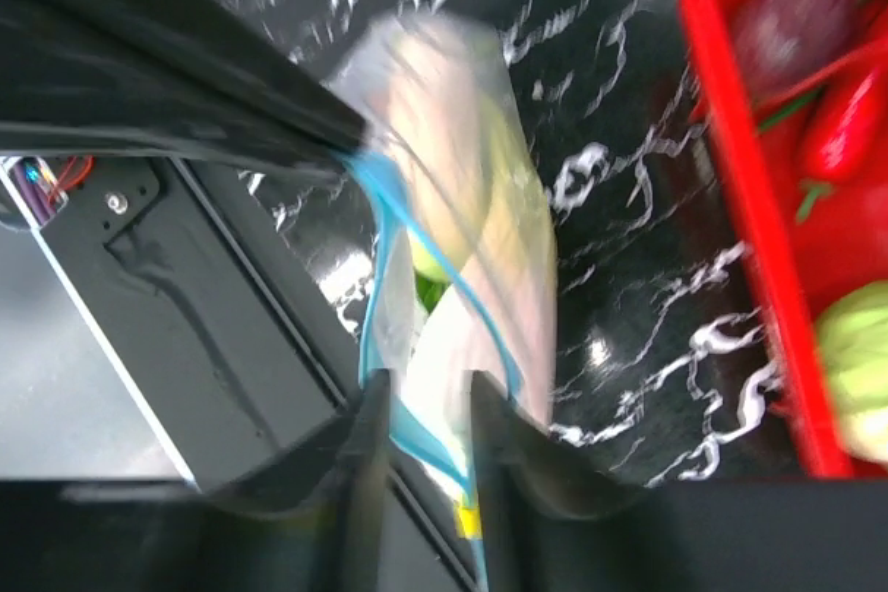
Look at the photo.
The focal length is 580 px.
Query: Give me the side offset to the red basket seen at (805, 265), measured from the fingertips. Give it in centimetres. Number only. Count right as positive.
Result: +21.5
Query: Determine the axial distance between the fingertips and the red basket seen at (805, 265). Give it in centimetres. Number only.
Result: 14.7
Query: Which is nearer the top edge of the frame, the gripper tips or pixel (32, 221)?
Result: pixel (32, 221)
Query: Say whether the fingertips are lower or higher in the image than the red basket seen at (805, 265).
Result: lower
